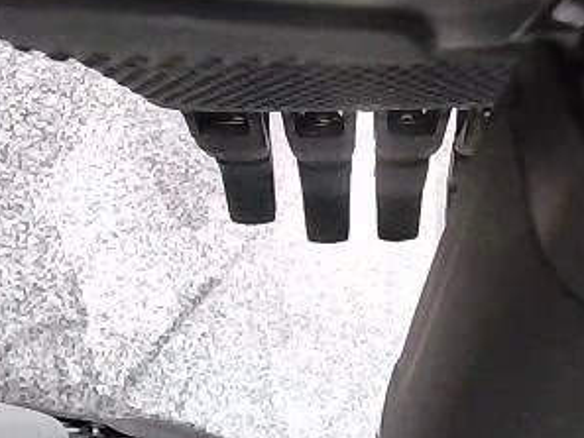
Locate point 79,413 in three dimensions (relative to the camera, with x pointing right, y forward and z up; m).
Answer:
(-0.158, 0.450, -0.146)

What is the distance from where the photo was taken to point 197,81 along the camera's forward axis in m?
0.08

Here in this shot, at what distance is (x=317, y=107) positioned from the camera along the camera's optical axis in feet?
0.32

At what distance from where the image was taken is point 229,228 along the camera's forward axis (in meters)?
0.53

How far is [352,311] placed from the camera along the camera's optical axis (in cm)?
52.5

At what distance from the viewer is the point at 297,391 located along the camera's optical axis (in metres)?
0.49

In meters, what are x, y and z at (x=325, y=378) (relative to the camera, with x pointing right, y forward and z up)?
(0.027, 0.497, -0.137)

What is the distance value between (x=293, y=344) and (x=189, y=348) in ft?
0.28

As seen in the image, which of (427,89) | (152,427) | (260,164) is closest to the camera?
(427,89)

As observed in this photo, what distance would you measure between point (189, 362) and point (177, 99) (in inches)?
16.20

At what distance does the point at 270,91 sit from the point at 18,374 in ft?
1.41

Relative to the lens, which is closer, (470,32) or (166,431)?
(470,32)

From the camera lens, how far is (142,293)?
0.49 m

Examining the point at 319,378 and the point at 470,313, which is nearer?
the point at 470,313

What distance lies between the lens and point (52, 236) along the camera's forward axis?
1.603ft

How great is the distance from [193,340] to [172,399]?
49 mm

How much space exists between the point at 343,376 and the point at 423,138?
1.304ft

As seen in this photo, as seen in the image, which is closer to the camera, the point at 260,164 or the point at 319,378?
the point at 260,164

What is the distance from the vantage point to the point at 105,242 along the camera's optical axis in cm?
49.6

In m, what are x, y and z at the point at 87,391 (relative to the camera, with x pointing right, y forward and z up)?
(-0.153, 0.455, -0.131)

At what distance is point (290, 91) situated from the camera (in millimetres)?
89

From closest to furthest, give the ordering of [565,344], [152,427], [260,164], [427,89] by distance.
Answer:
[565,344]
[427,89]
[260,164]
[152,427]

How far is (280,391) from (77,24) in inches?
18.00
